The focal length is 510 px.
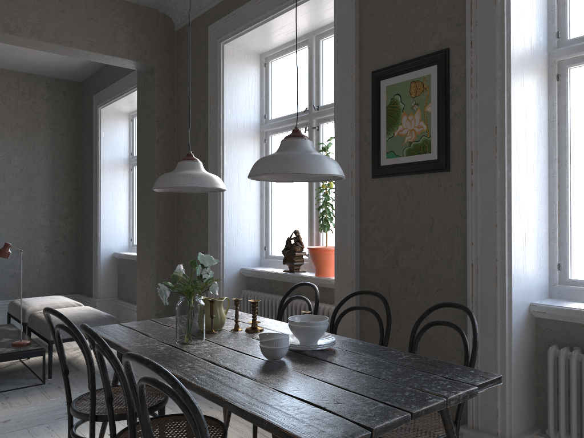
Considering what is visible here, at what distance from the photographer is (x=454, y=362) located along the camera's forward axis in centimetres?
250

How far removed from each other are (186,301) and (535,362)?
1665 mm

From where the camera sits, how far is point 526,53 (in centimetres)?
237

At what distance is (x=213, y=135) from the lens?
4273mm

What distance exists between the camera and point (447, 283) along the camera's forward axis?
2532mm

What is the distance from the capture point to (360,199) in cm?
300

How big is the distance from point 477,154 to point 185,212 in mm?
3065

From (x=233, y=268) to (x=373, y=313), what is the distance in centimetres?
188

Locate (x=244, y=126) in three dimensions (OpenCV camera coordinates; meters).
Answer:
(-0.59, -0.79, 4.32)

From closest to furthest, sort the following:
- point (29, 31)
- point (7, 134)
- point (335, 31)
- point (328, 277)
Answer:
point (335, 31)
point (328, 277)
point (29, 31)
point (7, 134)

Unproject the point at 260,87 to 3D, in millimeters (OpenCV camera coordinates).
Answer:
(-464, -1153, 4431)

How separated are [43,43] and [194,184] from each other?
2689mm

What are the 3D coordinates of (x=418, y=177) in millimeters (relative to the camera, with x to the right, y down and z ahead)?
(553, -222, 2674)

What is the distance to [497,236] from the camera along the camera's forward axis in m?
2.30

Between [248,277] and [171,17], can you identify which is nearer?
[248,277]

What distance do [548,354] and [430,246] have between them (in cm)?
73

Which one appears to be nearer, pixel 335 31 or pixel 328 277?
pixel 335 31

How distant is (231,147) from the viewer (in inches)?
167

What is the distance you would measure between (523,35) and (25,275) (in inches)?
264

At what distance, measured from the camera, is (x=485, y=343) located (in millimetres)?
2341

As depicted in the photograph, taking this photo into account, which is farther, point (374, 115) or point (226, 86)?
point (226, 86)

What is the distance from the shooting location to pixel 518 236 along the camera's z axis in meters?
2.31

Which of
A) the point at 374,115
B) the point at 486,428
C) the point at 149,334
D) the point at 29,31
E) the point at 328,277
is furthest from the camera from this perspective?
the point at 29,31
